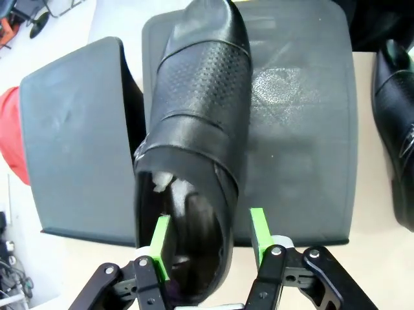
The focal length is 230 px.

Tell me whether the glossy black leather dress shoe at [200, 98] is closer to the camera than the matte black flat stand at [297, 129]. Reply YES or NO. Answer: YES
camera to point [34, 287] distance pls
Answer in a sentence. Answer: Point [34, 287] lies at roughly 155.7 cm from the camera.
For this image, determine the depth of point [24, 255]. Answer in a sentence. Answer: The distance from the camera to point [24, 255] is 160.8 cm.
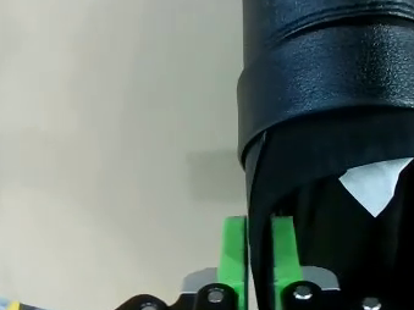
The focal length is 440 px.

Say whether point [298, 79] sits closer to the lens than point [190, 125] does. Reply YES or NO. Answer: YES
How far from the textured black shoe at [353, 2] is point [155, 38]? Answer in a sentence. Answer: A string stretched from point [155, 38] to the textured black shoe at [353, 2] would measure 11.0 cm.
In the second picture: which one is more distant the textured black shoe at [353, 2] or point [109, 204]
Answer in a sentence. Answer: Between point [109, 204] and the textured black shoe at [353, 2], the one that lies farther from the camera is point [109, 204].
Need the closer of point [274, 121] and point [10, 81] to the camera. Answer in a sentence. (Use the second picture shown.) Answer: Weighing point [274, 121] against point [10, 81] for camera distance, the nearer is point [274, 121].
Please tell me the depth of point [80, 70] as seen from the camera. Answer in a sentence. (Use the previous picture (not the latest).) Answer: The distance from the camera to point [80, 70] is 24.1 cm.
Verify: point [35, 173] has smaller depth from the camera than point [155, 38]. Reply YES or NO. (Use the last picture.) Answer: NO
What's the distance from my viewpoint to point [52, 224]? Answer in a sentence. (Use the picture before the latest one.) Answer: The distance from the camera to point [52, 224] is 29.8 cm.
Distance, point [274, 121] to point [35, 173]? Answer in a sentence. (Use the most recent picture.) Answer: The distance of point [274, 121] from point [35, 173] is about 17.4 cm.
